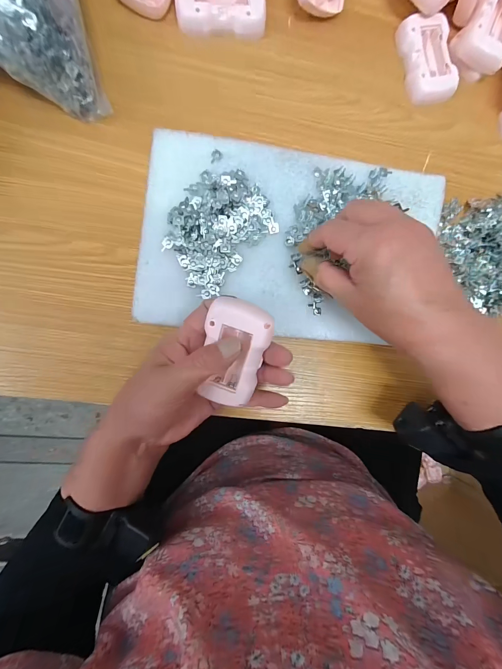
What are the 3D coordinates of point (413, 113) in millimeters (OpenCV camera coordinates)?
(179, -244, 320)

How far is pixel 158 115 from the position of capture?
295mm

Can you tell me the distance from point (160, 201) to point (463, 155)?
345 mm

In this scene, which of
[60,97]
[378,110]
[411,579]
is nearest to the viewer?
[411,579]

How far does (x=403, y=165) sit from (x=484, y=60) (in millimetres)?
136

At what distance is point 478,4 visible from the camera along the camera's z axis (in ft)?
1.001

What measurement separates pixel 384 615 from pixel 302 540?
0.066m

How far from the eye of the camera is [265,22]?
29.1 centimetres

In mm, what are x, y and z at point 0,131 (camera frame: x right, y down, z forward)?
(-231, -187, 268)

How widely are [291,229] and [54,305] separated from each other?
0.241 m

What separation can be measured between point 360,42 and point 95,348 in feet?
1.394

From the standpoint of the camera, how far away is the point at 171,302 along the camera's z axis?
10.93 inches

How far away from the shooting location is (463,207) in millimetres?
330

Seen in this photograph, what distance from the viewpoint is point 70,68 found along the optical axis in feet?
0.787

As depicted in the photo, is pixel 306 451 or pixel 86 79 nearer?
pixel 86 79

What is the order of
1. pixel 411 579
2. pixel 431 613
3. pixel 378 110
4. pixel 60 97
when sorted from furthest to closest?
pixel 378 110, pixel 60 97, pixel 411 579, pixel 431 613

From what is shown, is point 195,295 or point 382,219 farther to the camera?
point 195,295

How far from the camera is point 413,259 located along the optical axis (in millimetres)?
196

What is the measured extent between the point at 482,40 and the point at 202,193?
33.8 cm

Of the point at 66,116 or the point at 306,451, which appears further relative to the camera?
the point at 306,451

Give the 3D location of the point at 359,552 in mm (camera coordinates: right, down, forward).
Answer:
(92, 185, 246)

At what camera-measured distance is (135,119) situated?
288 millimetres

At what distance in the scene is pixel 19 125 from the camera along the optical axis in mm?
270
